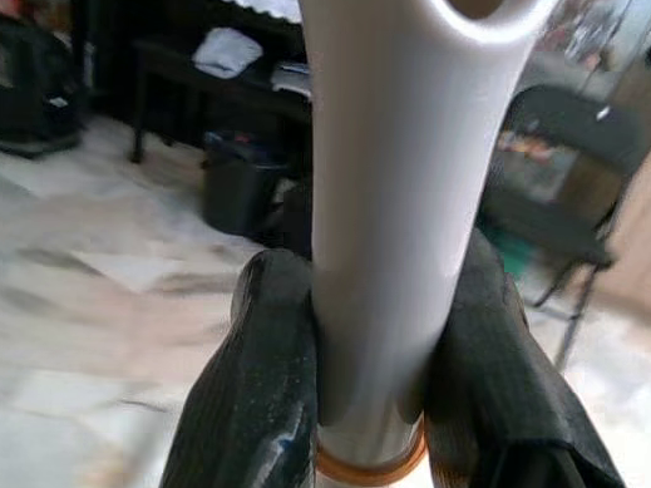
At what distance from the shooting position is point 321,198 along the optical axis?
65 mm

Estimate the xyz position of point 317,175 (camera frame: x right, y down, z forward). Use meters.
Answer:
(-0.001, -0.009, 0.063)

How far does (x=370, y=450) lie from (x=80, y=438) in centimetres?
95.0

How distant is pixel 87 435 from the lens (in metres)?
0.88

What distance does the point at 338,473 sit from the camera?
8.9cm

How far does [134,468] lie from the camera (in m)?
0.85

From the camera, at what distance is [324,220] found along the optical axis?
68 mm

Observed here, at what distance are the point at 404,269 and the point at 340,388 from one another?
0.073ft

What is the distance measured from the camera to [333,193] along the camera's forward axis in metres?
0.06

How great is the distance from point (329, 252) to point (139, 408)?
0.99 metres

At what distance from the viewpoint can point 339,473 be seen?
89 millimetres

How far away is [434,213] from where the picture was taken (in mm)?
61

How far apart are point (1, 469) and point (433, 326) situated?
0.98 meters

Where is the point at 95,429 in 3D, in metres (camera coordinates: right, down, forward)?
(-0.405, 0.328, 0.894)

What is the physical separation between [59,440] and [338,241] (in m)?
0.97

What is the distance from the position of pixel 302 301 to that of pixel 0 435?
98.6cm

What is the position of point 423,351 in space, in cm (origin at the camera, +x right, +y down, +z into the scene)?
(1.4, 1.5, 7.2)

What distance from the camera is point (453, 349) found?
7.0cm
